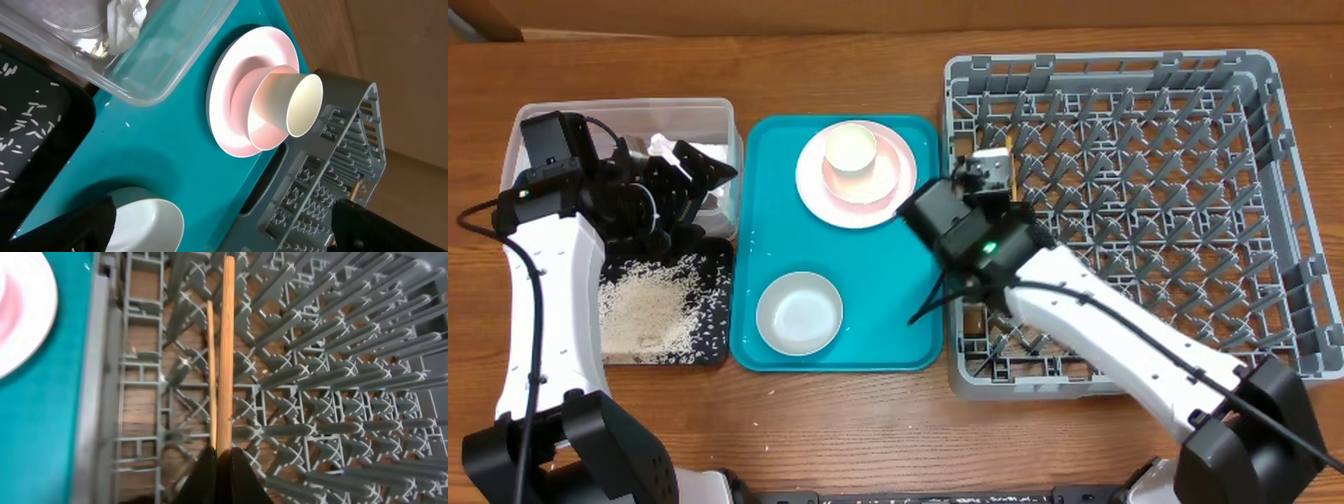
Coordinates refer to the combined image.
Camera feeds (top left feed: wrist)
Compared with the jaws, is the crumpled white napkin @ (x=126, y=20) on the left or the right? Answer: Easy: left.
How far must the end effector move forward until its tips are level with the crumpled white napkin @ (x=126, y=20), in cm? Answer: Roughly 11.7 cm ahead of the tips.
